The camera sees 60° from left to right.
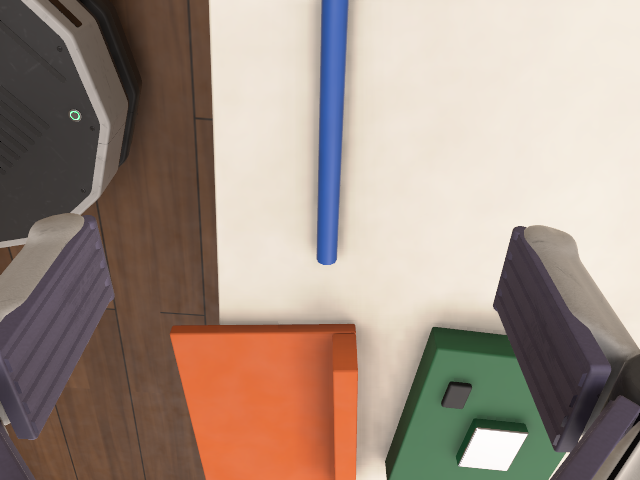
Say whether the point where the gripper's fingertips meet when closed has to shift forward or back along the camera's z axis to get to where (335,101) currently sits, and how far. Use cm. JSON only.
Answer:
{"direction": "forward", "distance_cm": 21.6}

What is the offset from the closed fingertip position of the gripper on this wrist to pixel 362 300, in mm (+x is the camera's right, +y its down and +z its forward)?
(39, 46, 330)

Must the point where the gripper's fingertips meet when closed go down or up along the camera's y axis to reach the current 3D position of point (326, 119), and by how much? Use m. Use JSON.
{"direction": "up", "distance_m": 0.083}

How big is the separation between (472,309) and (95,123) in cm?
71.9

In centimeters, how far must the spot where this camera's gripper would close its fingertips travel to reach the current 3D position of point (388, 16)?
24.9

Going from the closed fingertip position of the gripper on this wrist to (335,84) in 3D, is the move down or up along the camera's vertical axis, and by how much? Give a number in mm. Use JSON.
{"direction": "up", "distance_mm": 102}

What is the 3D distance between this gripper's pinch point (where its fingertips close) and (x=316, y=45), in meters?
0.246

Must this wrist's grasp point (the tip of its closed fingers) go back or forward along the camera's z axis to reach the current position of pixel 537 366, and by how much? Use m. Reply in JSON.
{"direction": "back", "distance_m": 0.023}

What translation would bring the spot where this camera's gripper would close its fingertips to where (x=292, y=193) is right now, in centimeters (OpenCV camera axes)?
(-1.6, -3.9, 27.2)

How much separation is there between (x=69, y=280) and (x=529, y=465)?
54.8 cm

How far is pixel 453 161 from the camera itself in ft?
1.285

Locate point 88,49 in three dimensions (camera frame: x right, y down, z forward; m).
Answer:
(-0.369, -0.303, 0.885)

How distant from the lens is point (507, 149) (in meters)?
0.386

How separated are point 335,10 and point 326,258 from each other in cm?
17.9

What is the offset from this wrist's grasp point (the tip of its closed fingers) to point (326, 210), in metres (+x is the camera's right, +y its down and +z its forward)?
(0.008, -0.026, 0.262)

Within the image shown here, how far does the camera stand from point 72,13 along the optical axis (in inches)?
34.49

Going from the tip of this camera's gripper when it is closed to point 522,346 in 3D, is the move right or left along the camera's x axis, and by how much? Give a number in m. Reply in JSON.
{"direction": "right", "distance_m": 0.049}

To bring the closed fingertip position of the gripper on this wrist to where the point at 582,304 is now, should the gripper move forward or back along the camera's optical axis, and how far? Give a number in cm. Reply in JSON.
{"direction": "back", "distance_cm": 3.1}

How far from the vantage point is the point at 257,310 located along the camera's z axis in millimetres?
474

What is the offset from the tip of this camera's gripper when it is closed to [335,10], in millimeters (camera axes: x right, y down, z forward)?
(13, -137, 185)
